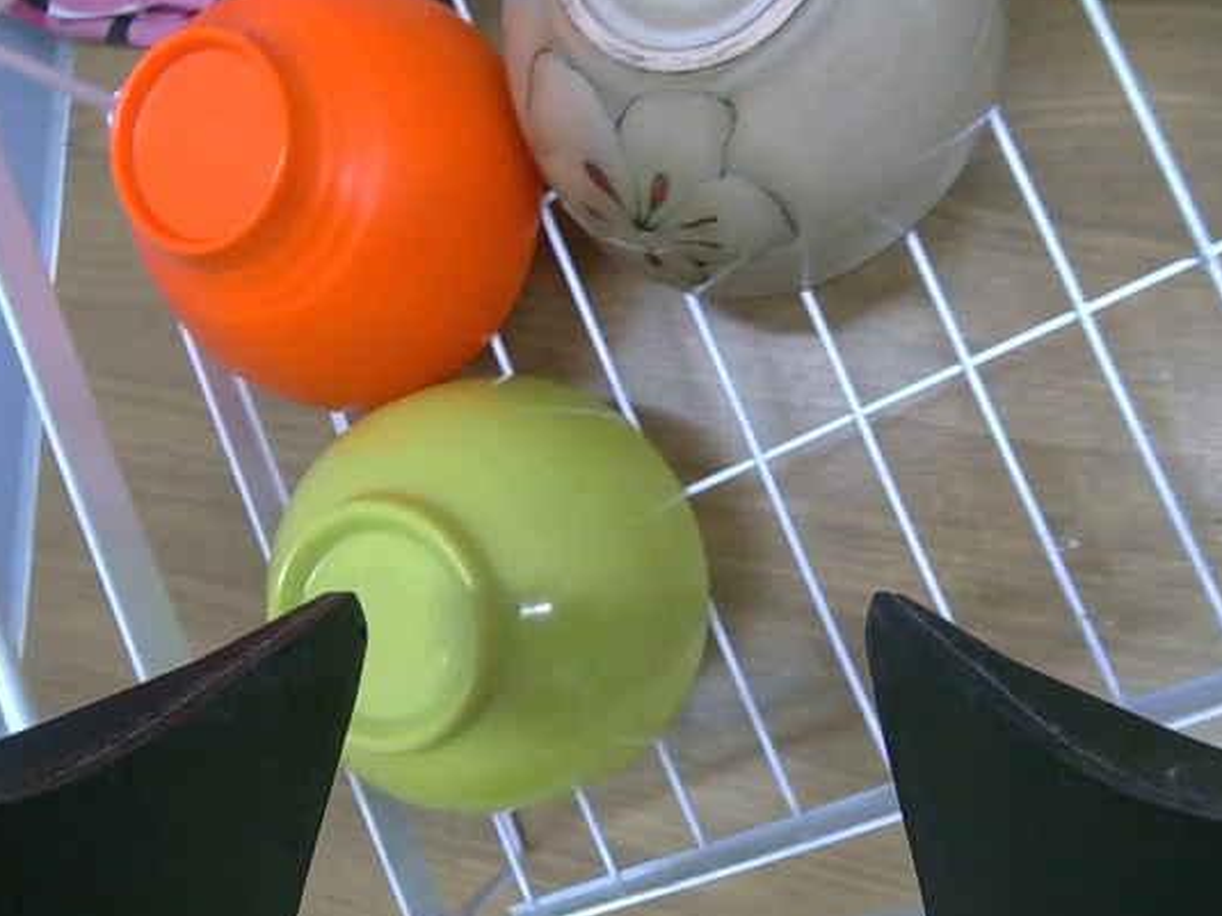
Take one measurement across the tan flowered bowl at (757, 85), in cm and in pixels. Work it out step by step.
Real size: about 9.9 cm
Edges: (521, 121), (985, 121)
Apparent size = 985 - 521 = 464 px
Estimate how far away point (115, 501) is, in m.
0.204
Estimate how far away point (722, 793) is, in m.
0.271
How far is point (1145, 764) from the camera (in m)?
0.078
